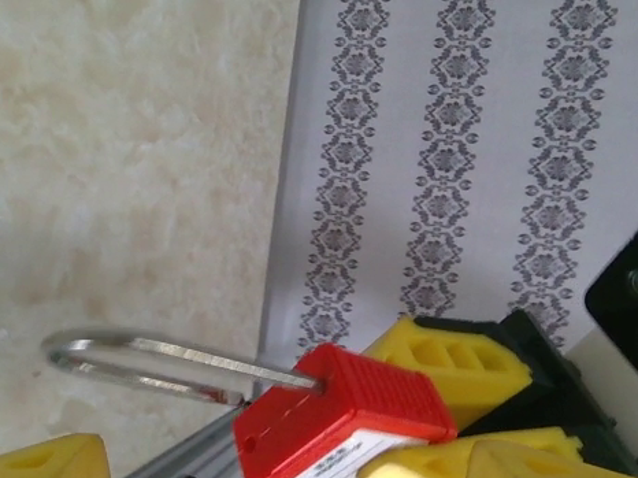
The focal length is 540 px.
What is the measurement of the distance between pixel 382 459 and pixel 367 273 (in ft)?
1.99

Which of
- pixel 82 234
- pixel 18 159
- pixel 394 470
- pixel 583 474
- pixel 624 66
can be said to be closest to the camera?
pixel 583 474

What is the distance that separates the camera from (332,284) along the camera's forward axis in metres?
0.75

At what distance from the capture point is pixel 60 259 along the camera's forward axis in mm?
343

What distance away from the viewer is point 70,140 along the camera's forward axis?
341 millimetres

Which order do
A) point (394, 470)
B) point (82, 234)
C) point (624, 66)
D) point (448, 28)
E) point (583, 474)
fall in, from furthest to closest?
point (448, 28) → point (624, 66) → point (82, 234) → point (394, 470) → point (583, 474)

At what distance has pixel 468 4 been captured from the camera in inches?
27.92

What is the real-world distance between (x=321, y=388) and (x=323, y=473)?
0.02 metres

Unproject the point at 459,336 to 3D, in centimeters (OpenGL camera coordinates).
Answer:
(4.6, -3.2, -17.7)

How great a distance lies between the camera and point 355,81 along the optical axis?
747 millimetres

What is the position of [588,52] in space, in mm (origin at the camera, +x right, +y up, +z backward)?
(319, 220, -670)

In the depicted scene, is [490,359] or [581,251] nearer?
[490,359]

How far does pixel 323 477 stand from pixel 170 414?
415 mm

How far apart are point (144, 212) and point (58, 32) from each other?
0.494ft

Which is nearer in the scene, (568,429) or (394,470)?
(394,470)

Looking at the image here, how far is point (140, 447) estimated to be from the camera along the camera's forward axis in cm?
45.8

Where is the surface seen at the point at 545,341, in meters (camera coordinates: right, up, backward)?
(0.081, -0.037, -0.195)

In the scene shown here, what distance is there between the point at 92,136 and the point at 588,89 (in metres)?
0.57

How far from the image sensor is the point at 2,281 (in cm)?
29.9

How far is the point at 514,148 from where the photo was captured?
0.69 metres

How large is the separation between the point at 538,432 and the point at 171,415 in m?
0.42

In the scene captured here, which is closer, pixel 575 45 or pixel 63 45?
pixel 63 45

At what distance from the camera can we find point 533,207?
2.238ft
